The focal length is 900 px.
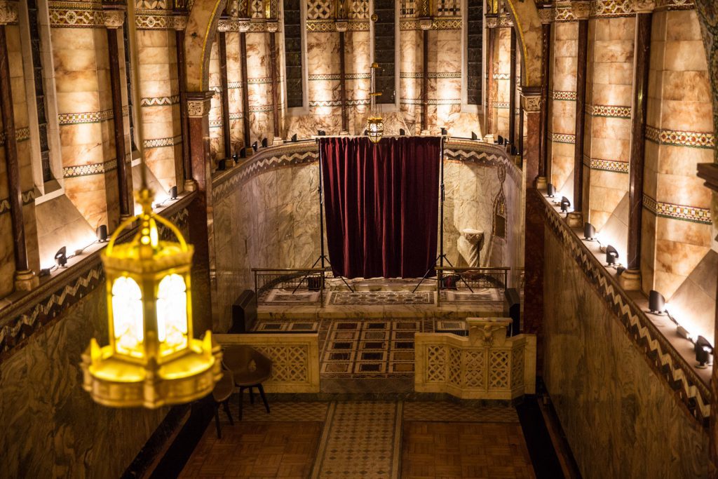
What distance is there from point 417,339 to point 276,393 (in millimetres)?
1975

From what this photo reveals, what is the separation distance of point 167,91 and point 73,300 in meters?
4.10

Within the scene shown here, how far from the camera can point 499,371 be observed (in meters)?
11.4

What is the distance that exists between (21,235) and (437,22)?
1050cm

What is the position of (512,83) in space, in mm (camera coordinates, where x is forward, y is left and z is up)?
(13938, -2389, 2416)

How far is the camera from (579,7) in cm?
949

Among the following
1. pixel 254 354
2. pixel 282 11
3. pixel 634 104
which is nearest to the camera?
pixel 634 104

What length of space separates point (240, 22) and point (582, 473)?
8909 mm

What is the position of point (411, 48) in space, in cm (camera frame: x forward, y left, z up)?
(1638, -97, 349)

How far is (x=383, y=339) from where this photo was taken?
13359 mm

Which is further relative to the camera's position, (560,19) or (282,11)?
(282,11)

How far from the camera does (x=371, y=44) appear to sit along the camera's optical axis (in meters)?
16.6

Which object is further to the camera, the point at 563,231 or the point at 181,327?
the point at 563,231

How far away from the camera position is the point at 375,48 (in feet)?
54.5

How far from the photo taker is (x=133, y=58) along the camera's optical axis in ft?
12.9

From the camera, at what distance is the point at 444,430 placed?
35.3 feet

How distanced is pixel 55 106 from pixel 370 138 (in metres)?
5.66

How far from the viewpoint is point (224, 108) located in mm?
13703

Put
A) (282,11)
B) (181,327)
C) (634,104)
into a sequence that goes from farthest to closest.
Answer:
1. (282,11)
2. (634,104)
3. (181,327)

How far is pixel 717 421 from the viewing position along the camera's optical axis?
16.1 feet

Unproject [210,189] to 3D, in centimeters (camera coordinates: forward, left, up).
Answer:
(1205, 200, 68)

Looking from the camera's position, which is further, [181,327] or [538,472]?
[538,472]

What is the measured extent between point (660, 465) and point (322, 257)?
9.63m
